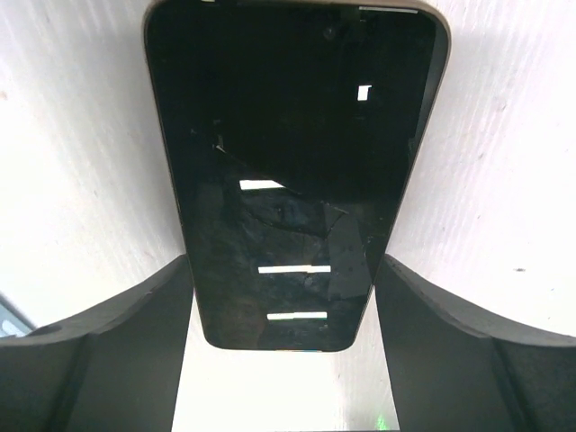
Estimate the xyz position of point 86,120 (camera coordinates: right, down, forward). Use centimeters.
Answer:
(-6.6, -3.3, 11.3)

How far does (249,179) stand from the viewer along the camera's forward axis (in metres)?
0.11

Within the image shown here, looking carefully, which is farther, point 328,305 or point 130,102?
point 328,305

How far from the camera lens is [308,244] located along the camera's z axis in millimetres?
126

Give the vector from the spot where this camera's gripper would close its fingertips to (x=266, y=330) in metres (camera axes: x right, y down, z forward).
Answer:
(-0.009, 0.034, 0.014)

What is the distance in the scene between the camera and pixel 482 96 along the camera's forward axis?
10.7 cm

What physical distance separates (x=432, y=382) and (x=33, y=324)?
0.20m

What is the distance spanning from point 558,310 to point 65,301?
0.24 meters

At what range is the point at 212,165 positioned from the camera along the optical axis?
0.344 feet

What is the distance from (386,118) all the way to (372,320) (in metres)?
0.12

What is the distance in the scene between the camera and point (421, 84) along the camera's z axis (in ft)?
0.30

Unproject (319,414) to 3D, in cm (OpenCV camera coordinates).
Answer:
(2.2, 14.0, 25.3)

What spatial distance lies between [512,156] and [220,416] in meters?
0.25

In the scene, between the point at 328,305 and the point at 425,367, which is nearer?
the point at 425,367

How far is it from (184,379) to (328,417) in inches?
4.29

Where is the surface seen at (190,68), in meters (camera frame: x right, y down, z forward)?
(-0.025, -0.038, 0.087)

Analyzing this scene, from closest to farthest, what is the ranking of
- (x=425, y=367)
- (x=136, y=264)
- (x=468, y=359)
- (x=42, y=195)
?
(x=468, y=359) < (x=425, y=367) < (x=42, y=195) < (x=136, y=264)

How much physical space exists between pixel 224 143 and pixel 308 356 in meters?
0.15

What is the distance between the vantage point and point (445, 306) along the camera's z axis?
8.9 cm

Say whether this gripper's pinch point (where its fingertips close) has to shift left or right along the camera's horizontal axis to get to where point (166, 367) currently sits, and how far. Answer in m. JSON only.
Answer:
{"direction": "left", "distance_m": 0.036}

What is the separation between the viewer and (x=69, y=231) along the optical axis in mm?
144

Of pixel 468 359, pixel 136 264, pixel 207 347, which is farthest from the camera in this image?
pixel 207 347

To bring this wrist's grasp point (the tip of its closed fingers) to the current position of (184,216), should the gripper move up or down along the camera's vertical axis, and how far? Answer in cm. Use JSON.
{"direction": "up", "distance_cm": 1.9}

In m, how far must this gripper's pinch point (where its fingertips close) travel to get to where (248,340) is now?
0.05

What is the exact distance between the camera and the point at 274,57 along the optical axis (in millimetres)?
85

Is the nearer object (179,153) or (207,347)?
(179,153)

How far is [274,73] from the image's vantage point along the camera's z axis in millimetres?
87
